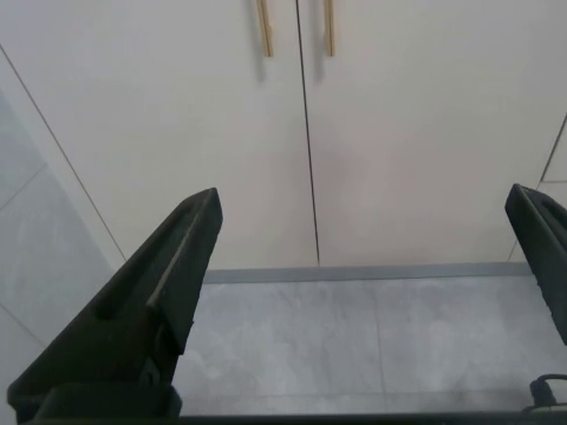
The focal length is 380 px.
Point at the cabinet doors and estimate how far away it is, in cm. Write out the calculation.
Position in the image: (435, 130)
Edges: (311, 132), (556, 132)
Size in the image = 556 - 311 = 245 px
Actual size ≈ 41.1 cm
Distance from the camera = focal length * actual size / size in the image = 380 * 41.1 / 245 = 63.7 cm
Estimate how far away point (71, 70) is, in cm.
52.2
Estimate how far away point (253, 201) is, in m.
0.707
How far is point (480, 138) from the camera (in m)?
0.636
